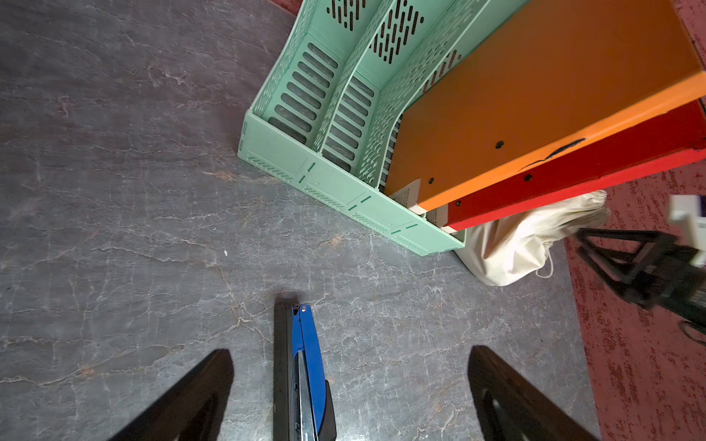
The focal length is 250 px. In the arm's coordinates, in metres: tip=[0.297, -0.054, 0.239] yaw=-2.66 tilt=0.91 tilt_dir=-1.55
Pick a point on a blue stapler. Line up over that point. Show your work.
Blue stapler: pixel (301, 378)
Going straight down, the gripper lands at: (254, 324)
Gap right in the picture ~ 0.050 m
Gap up in the picture ~ -0.052 m
Picture right, in the arm's axes = (cos(yaw), sin(yaw)) = (cos(-2.66), sin(-2.66)) = (-0.886, -0.463)
Picture up, in the arm's axes = (-sin(yaw), cos(yaw)) = (0.463, -0.886)
Move = gap right * picture right + gap up * picture up = 0.050 * (-0.886, -0.463) + (-0.052) * (0.463, -0.886) = (-0.068, 0.023) m
Goal = tip + move = (0.297, -0.054) + (-0.068, 0.023) = (0.229, -0.031) m
Distance to move = sqrt((-0.068)**2 + 0.023**2) = 0.072 m
Lined up before the move (within 0.02 m)? 0.072 >= 0.02, so no
